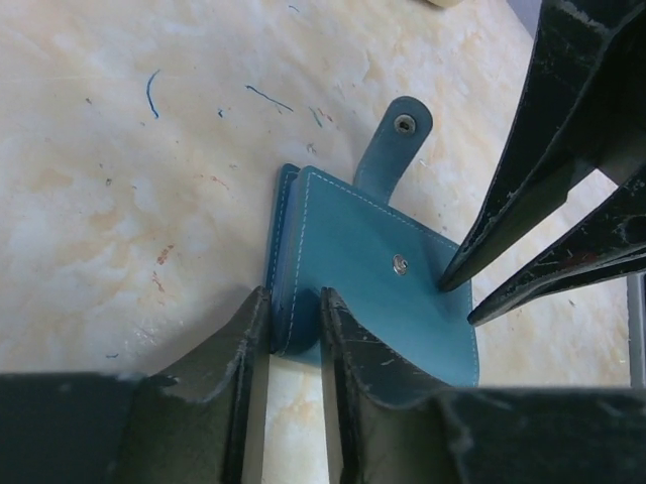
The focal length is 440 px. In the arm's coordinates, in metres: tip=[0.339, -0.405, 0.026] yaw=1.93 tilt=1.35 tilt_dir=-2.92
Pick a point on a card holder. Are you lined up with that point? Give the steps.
Card holder: pixel (365, 253)
Going straight down, the gripper lands at: (294, 298)
Error right in the image ≈ 0.031 m
Error up in the image ≈ 0.023 m
Image right, in the arm's axes = (cos(yaw), sin(yaw)) = (cos(1.93), sin(1.93)) = (-0.352, 0.936)
Image up, in the arm's axes = (-sin(yaw), cos(yaw)) = (-0.936, -0.352)
Move = error right * image right + error up * image up = 0.031 * (-0.352, 0.936) + 0.023 * (-0.936, -0.352) = (-0.032, 0.021) m
New position = tip + move = (0.339, -0.405) + (-0.032, 0.021) = (0.307, -0.384) m
Distance to move = sqrt((-0.032)^2 + 0.021^2) = 0.038 m
Lined up (within 0.02 m)? 0.038 >= 0.02, so no
